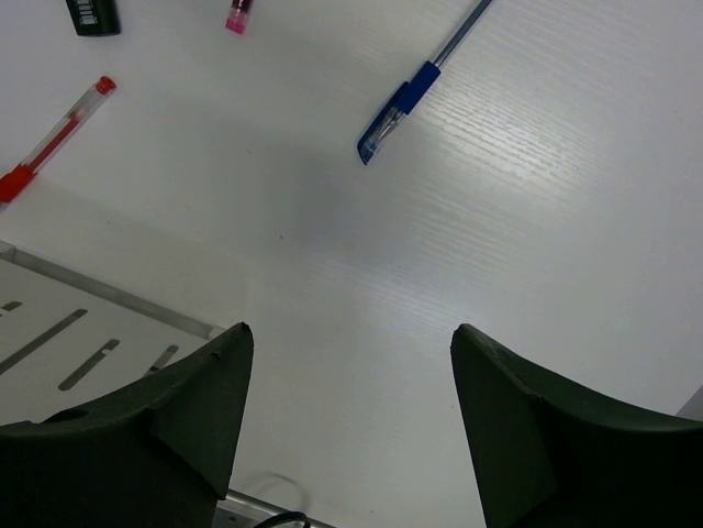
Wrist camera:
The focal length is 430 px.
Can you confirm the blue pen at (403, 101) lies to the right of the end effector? yes
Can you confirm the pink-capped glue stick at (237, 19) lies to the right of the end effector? no
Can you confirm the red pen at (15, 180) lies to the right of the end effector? no
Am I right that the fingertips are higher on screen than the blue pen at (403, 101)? no
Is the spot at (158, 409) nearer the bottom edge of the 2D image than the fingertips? yes
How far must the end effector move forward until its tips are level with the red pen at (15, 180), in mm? around 146 mm
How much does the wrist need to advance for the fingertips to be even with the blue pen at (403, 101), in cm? around 14.8 cm
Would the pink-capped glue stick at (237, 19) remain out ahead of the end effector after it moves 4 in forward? yes
